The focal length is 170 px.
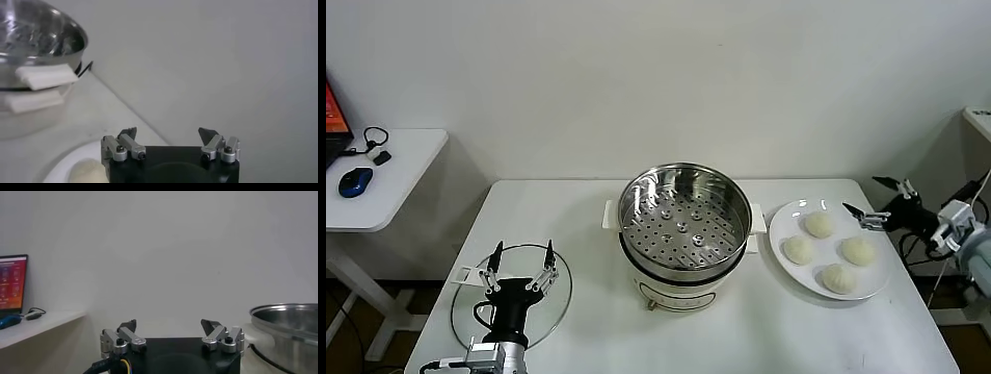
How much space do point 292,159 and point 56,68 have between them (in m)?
0.56

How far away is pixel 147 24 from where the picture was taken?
0.52 metres

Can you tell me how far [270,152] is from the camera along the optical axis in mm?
427

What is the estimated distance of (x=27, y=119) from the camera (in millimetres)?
385

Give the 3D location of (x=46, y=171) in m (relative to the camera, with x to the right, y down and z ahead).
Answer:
(-0.231, 0.156, 0.328)

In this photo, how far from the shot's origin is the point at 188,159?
0.491ft

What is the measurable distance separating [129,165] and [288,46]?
0.42m

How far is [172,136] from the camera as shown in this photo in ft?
1.88

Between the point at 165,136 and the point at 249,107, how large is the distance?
0.28m

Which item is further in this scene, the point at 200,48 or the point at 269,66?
the point at 200,48

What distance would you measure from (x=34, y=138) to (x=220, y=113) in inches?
18.29

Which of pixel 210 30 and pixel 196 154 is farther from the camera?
pixel 210 30

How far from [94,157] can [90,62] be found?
0.42 m

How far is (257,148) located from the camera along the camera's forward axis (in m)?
0.44

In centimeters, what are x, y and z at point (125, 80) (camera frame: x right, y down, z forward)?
(-13.2, -5.1, 61.6)

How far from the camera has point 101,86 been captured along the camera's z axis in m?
0.60

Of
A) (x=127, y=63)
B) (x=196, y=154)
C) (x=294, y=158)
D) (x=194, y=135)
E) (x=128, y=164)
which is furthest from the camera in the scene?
(x=127, y=63)

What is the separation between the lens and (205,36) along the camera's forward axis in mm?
440

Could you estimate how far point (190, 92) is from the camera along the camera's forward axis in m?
0.50

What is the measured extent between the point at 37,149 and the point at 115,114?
22.3cm

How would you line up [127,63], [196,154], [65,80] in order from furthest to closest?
[127,63]
[65,80]
[196,154]

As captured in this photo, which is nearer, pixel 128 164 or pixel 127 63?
pixel 128 164

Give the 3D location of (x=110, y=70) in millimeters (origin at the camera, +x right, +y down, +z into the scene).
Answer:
(-199, -88, 645)
